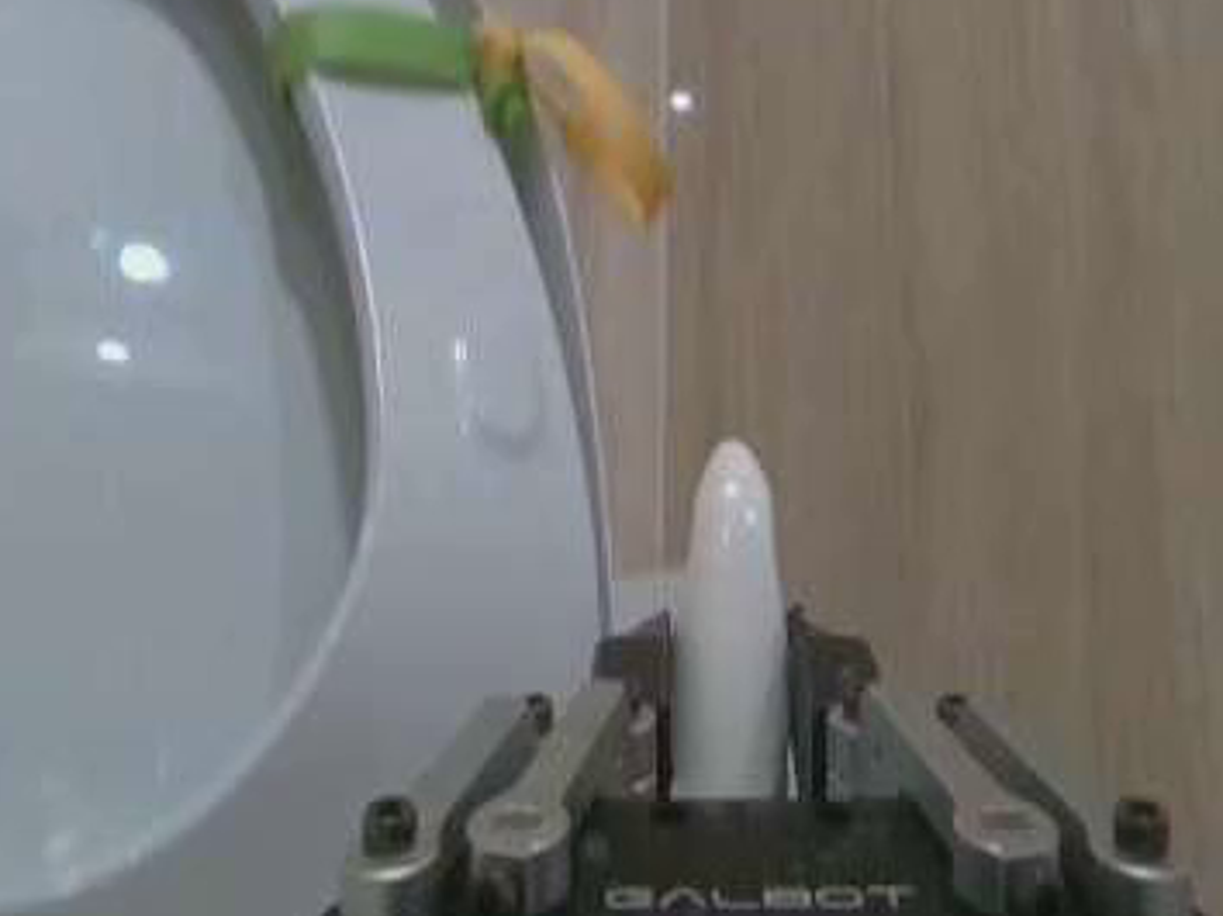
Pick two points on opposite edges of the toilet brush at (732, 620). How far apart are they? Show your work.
Actual size ≈ 1.9 cm
Opposite edges: (675, 620), (785, 620)
Size in pixels = 785 − 675 = 110 px
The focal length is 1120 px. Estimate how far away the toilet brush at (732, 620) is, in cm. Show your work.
Depth = focal length × actual size ÷ size in pixels = 1120 × 1.9 ÷ 110 = 19.3 cm
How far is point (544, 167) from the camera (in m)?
0.475
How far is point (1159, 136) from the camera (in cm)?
59.5
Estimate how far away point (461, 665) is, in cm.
36.3
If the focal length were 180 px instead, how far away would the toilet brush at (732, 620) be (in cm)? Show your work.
Depth = focal length × actual size ÷ size in pixels = 180 × 1.9 ÷ 110 = 3.1 cm
